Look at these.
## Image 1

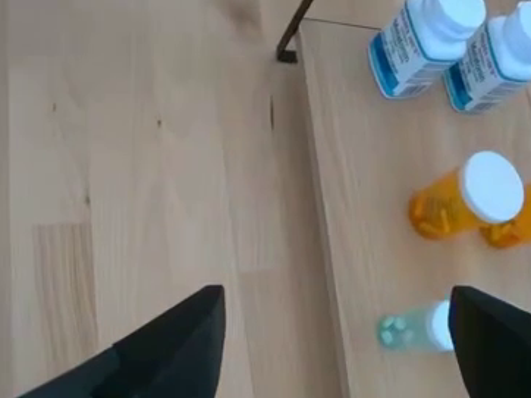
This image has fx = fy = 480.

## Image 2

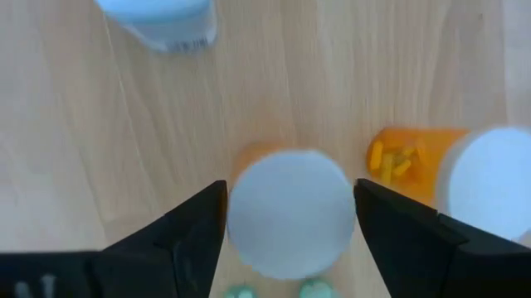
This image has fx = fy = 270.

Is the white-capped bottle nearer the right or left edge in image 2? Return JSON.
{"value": "left"}

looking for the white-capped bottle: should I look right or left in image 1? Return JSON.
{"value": "right"}

